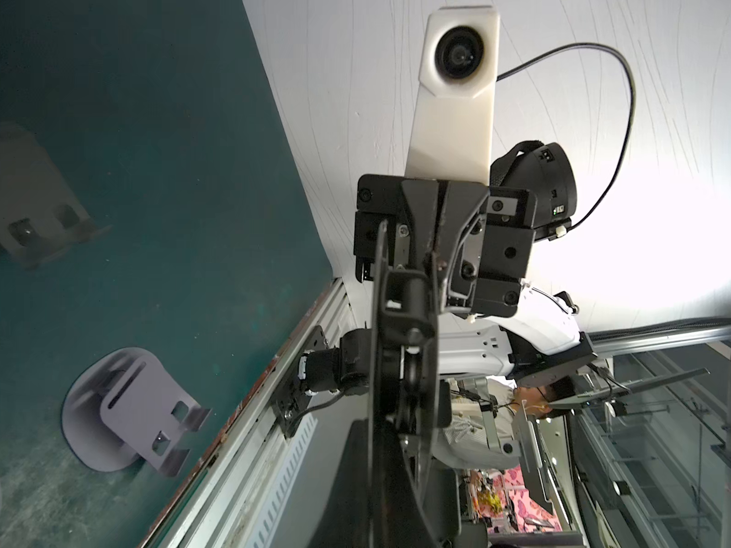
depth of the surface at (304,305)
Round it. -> The estimated depth of the surface at (304,305) from the camera is 23 in.
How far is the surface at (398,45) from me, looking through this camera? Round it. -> In this image, the depth of the surface at (398,45) is roughly 24 in.
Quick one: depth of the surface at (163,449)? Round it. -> The surface at (163,449) is at a depth of 10 in.
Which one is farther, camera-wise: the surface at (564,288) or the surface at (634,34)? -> Given the surface at (564,288) and the surface at (634,34), the farther one from the lens is the surface at (564,288).
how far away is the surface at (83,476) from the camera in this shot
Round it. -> The distance from the camera to the surface at (83,476) is 9 in.
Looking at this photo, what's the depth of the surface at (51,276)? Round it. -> Seen from the camera, the surface at (51,276) lies at a depth of 9 in.
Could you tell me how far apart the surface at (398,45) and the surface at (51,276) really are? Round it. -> The segment joining the surface at (398,45) and the surface at (51,276) has a length of 25 in.
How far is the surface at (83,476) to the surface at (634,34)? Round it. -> Between the surface at (83,476) and the surface at (634,34), the distance is 37 in.
